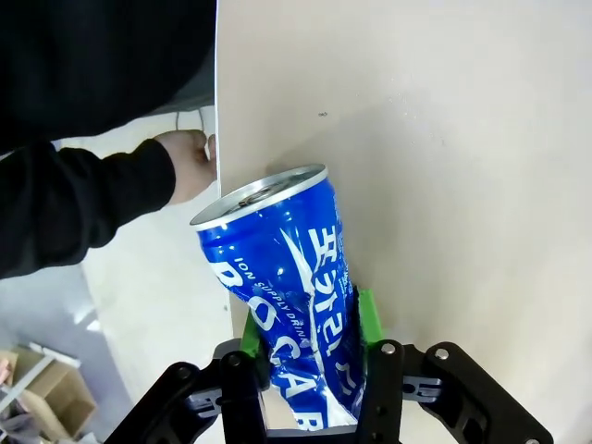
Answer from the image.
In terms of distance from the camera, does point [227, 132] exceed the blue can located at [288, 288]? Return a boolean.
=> True
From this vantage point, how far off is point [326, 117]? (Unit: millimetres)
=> 131 mm.
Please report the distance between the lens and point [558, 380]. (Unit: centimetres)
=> 15.8 cm.
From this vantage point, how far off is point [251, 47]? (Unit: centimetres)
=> 12.5 cm.
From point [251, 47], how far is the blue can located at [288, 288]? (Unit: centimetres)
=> 9.8 cm.
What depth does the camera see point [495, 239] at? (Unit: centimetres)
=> 13.7 cm.
